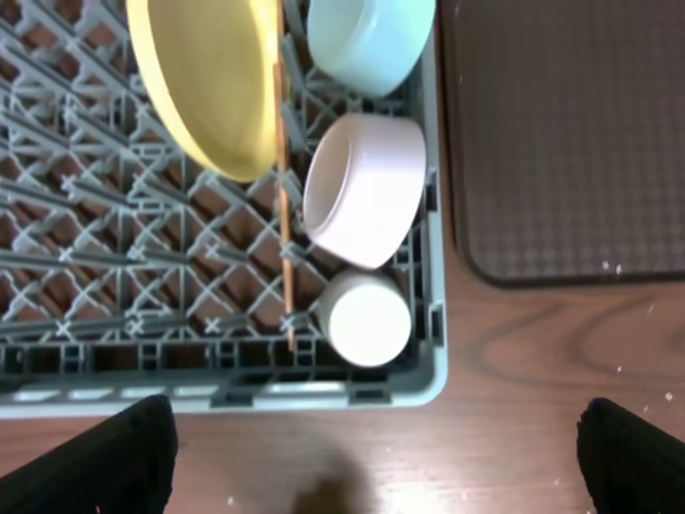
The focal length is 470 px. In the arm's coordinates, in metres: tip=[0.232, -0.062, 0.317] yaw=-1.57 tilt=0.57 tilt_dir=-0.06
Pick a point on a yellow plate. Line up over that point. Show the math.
Yellow plate: pixel (204, 40)
Going straight down, the gripper lands at: (363, 342)
Error right in the image ≈ -0.116 m
Error up in the image ≈ 0.212 m
Image right, in the arm's axes = (cos(yaw), sin(yaw)) = (cos(-1.57), sin(-1.57)) = (0.001, -1.000)
Image up, in the arm's axes = (-sin(yaw), cos(yaw)) = (1.000, 0.001)
Move = error right * image right + error up * image up = -0.116 * (0.001, -1.000) + 0.212 * (1.000, 0.001) = (0.212, 0.116) m
Target = tip + move = (0.232, -0.062) + (0.212, 0.116) = (0.444, 0.054) m
Distance to move = sqrt(0.212^2 + 0.116^2) = 0.242 m
Lined up already (within 0.02 m)? 0.242 >= 0.02, so no
